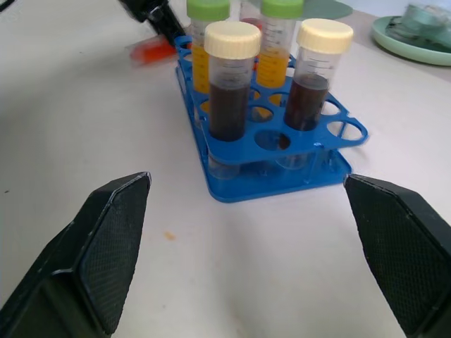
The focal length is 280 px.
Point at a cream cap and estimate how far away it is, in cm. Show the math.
Location: (230, 40)
Opposite edges: (205, 38), (259, 42)
Size in the image = √((259 − 205)² + (42 − 38)²) = 54 px
Actual size ≈ 3.2 cm
Distance from the camera = focal length × actual size / size in the image = 280 × 3.2 / 54 = 16.6 cm
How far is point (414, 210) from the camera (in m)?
0.07
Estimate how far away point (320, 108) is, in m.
0.21
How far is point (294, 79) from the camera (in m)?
0.20
